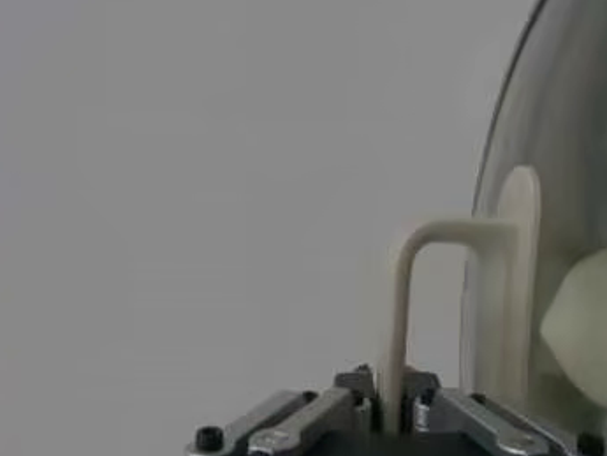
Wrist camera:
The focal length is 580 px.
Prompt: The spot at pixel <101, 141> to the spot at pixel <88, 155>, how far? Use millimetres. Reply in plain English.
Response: About 16 millimeters, straight-line.

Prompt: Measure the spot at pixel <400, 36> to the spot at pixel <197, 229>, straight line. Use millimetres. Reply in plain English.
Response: About 240 millimeters, straight-line.

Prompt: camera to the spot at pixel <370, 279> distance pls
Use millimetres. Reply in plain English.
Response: 492 millimeters.

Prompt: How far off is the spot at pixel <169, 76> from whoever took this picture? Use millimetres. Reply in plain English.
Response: It's about 511 millimeters away.

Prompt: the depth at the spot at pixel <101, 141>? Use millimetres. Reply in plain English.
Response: 512 millimeters, roughly.

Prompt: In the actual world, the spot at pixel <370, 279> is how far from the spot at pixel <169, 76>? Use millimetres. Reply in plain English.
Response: Somewhere around 244 millimeters.

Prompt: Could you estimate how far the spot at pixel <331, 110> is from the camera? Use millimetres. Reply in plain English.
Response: Roughly 498 millimeters.

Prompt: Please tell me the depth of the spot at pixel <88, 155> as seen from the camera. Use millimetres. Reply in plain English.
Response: It's about 511 millimeters away.

